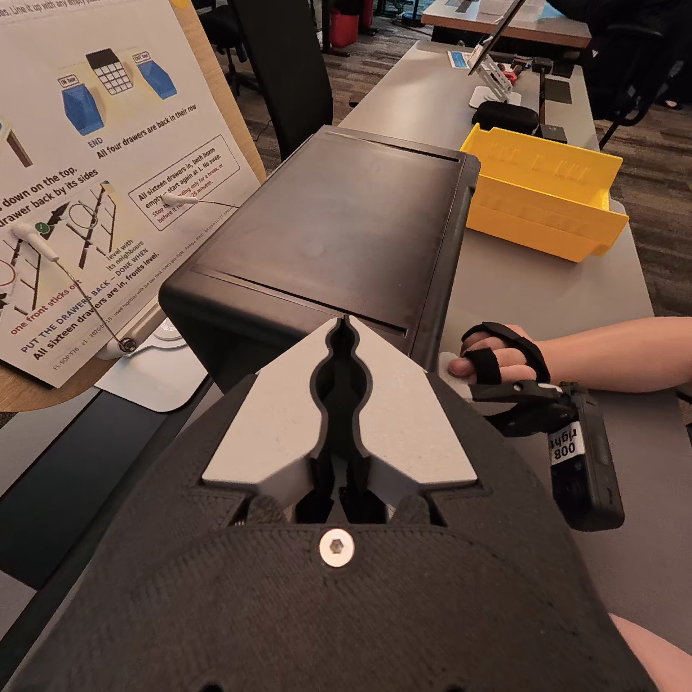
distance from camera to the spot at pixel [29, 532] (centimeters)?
I'd estimate 27.1 centimeters.
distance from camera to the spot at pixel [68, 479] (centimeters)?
I'd estimate 29.7 centimeters.
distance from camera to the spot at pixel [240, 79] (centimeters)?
I'd estimate 242.9 centimeters.
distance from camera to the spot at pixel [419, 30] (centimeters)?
I'd estimate 418.3 centimeters.
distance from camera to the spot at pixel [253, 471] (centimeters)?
I'd estimate 6.7 centimeters.
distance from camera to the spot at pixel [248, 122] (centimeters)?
I'd estimate 232.4 centimeters.
